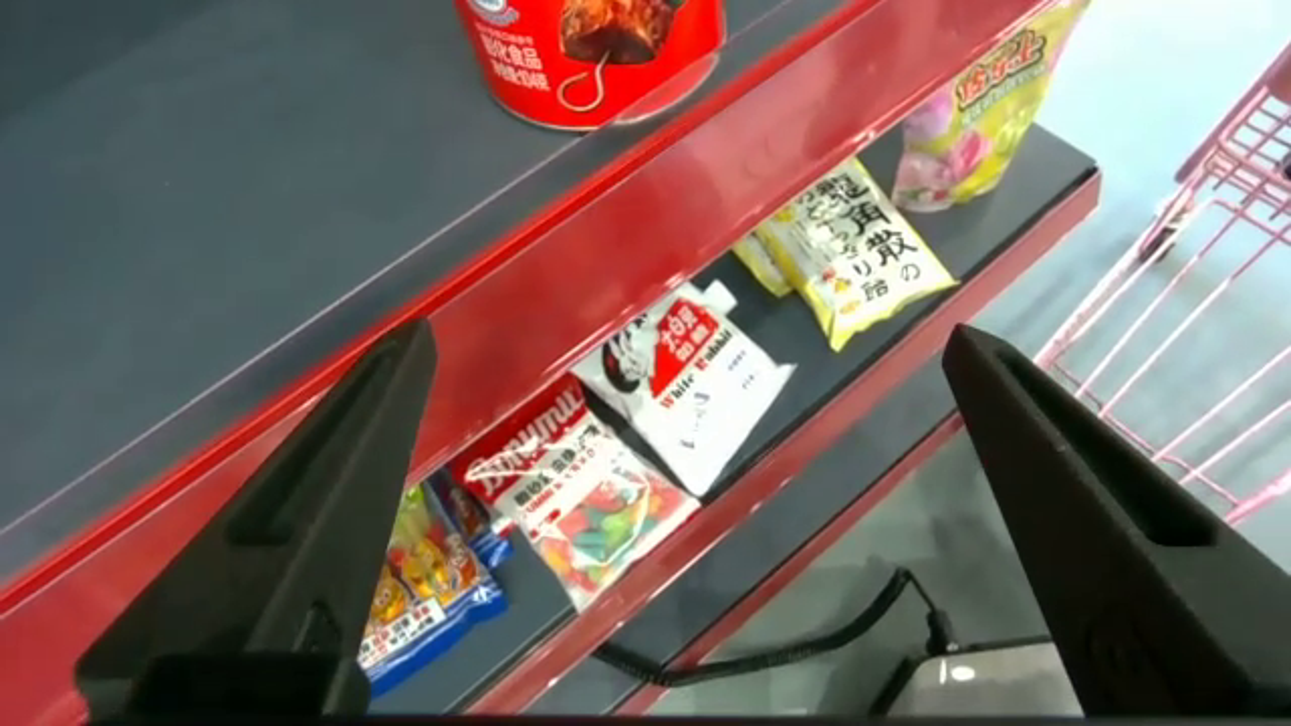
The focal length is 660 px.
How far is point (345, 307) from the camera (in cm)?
15.1
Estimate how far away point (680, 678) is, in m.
0.852
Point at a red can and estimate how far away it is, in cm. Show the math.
Location: (579, 57)
Edges: (483, 65), (713, 65)
Size in the image = 713 - 483 = 230 px
True size ≈ 5.6 cm
Depth = focal length × true size / size in the image = 660 × 5.6 / 230 = 16.1 cm
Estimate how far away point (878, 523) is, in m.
0.984
